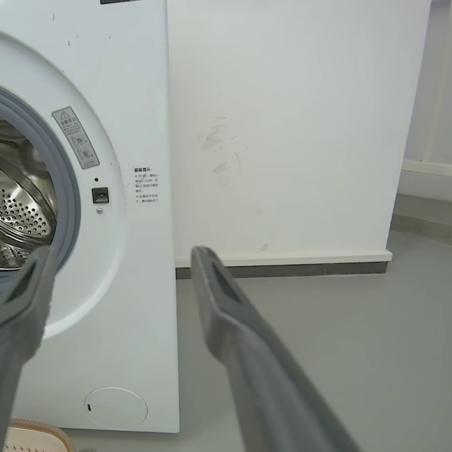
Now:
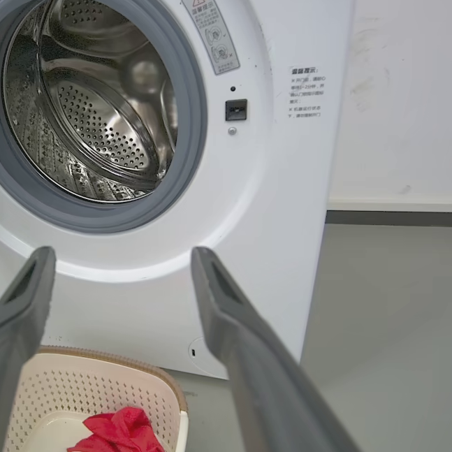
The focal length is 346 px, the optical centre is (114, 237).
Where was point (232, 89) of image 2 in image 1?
[96, 179]
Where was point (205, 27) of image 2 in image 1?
[71, 134]
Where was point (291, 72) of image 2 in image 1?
[134, 170]
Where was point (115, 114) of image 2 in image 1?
[17, 187]
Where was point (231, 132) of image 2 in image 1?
[98, 211]
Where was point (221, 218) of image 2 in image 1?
[99, 280]
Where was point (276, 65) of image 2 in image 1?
[123, 165]
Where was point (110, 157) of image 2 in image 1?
[13, 225]
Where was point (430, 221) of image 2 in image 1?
[287, 272]
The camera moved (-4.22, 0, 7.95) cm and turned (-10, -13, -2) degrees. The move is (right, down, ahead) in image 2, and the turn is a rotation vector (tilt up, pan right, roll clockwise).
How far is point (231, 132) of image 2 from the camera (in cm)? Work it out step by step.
Match in image 1: (98, 211)
Lens distortion: small
Without the rotation = (98, 211) rotated by (10, 13, 2) degrees = (180, 148)
Disparity in x = 180 - 231 = -51 px
Pixels from centre = 180 - 114 = 66 px
Depth = (focal length * move right - pixels from centre * move ahead) / disparity = (346 * (-4.22) - 66 * 7.95) / (-51) = (-1460.12 - 524.7) / (-51) = -1984.82 / (-51) = 38.9 cm
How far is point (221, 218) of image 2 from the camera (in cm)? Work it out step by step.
Match in image 1: (99, 280)
Lens distortion: small
Without the rotation = (99, 280) rotated by (10, 13, 2) degrees = (178, 220)
Disparity in x = 178 - 221 = -43 px
Pixels from centre = 178 - 114 = 64 px
Depth = (focal length * move right - pixels from centre * move ahead) / disparity = (346 * (-4.22) - 64 * 7.95) / (-43) = (-1460.12 - 508.8) / (-43) = -1968.92 / (-43) = 45.8 cm
